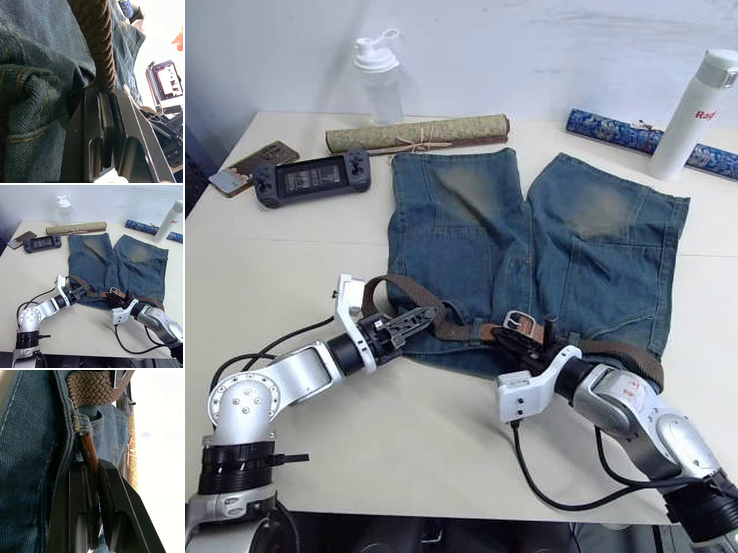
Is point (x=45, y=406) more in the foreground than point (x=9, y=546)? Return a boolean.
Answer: false
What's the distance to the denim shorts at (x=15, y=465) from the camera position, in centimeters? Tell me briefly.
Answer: It's roughly 7.0 centimeters from the lens.
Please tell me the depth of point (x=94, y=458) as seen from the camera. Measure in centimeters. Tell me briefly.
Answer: Somewhere near 8.6 centimeters.
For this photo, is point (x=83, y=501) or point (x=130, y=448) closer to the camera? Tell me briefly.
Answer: Point (x=83, y=501).
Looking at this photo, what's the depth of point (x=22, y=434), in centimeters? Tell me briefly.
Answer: It's roughly 7.5 centimeters from the lens.
